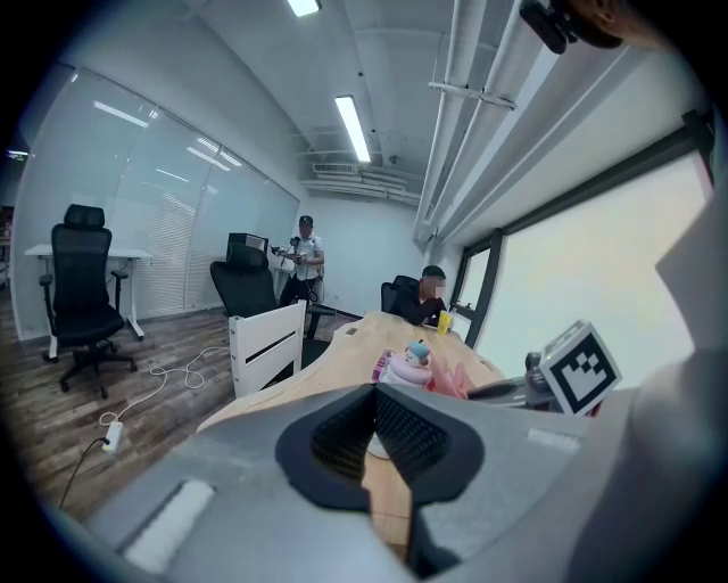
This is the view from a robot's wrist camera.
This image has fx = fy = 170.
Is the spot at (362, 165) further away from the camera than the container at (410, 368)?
Yes
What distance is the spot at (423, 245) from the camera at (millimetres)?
3348 millimetres
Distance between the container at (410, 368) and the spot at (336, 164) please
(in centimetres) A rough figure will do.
367 centimetres
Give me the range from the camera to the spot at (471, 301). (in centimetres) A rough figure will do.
186 centimetres
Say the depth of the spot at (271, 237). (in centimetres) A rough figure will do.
316 centimetres
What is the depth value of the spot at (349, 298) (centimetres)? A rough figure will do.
369 centimetres
